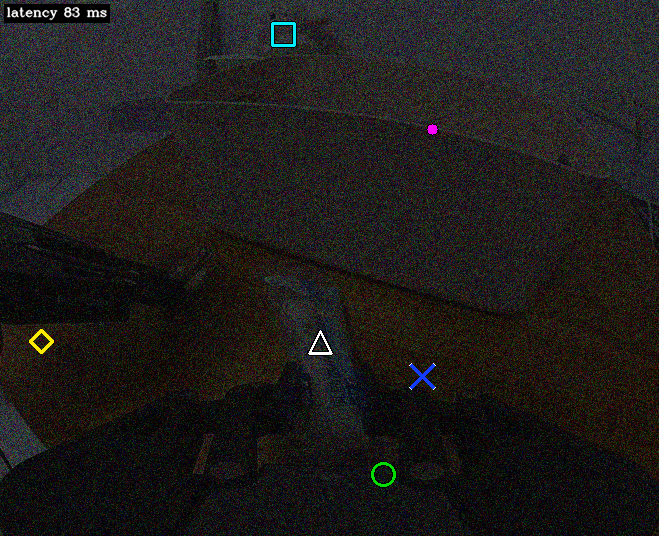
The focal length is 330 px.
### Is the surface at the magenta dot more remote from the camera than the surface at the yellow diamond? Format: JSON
{"value": false}

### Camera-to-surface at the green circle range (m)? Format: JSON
{"value_m": 0.054}

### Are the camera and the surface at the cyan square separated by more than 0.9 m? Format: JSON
{"value": false}

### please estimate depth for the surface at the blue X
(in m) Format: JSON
{"value_m": 0.180}

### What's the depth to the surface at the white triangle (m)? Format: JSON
{"value_m": 0.147}

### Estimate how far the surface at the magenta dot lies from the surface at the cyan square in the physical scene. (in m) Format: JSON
{"value_m": 0.536}

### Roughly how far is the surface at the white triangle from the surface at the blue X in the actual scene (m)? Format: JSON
{"value_m": 0.072}

